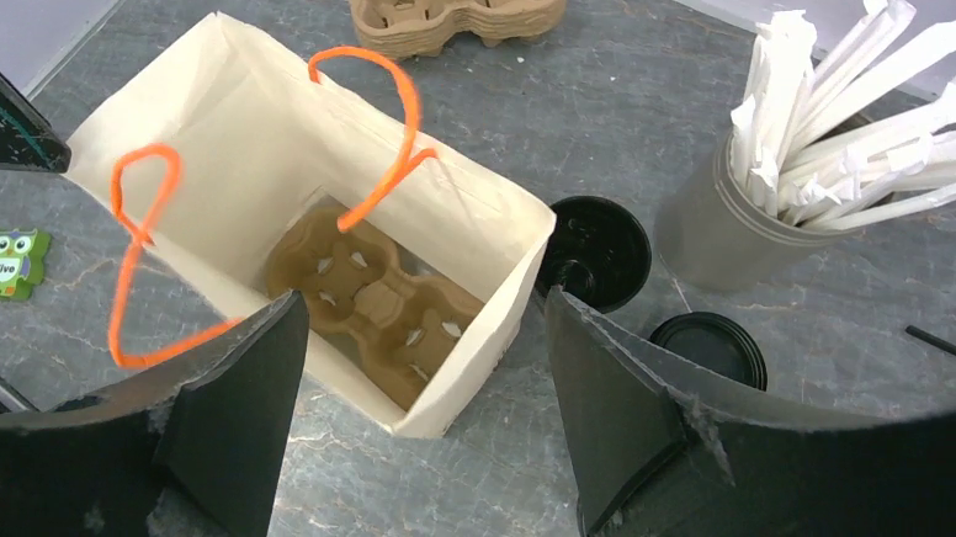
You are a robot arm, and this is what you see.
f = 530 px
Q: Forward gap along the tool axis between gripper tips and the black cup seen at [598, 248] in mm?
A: ~191mm.
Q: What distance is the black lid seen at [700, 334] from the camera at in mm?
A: ~438mm.
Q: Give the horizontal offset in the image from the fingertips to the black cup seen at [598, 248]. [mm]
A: Right: 138mm.
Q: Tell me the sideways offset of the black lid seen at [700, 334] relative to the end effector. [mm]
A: Right: 224mm.
